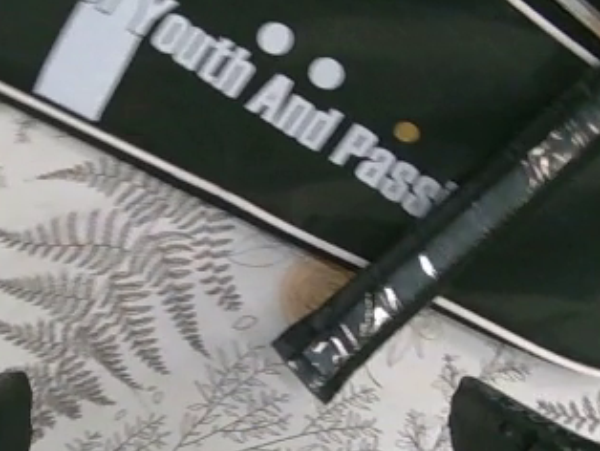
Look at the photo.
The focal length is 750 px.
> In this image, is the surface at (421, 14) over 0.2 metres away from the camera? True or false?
True.
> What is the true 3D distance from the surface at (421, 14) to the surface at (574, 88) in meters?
0.064
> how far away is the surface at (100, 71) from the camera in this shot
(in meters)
0.294
